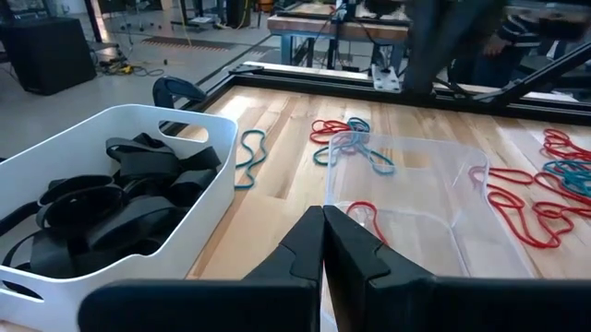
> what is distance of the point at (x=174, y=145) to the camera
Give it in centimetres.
31.2
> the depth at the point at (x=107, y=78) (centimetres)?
308.8
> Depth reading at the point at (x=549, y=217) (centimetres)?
31.4
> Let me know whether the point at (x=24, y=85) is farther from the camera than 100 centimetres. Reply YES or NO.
YES
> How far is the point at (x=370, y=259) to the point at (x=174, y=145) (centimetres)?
28.9
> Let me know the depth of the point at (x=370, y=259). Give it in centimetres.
6.6
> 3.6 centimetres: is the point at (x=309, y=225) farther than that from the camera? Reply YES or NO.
YES
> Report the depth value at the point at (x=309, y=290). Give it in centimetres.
3.5
